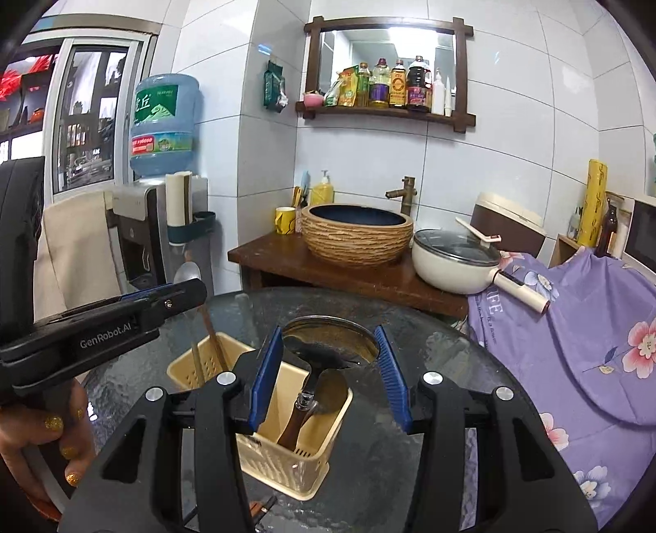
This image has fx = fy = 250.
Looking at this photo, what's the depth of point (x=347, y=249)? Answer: ~72.4 centimetres
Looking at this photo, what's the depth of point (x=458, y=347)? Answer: ~45.3 centimetres
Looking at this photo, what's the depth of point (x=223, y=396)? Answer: ~6.8 centimetres
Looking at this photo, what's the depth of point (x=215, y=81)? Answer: ~70.5 centimetres
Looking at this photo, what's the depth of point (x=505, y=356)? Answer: ~49.8 centimetres
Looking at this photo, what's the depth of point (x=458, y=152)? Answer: ~86.3 centimetres
